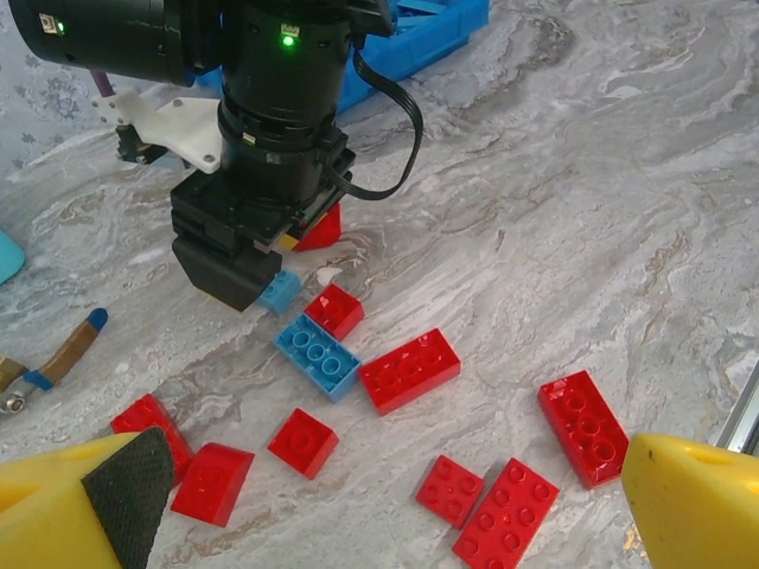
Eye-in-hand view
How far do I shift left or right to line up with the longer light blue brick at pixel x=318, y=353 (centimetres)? Approximately 5.2 cm to the left.
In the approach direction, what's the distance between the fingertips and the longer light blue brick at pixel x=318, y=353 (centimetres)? Roughly 21.5 cm.
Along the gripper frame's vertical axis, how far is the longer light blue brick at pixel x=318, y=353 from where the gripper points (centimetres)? You'd move 11.9 cm down.
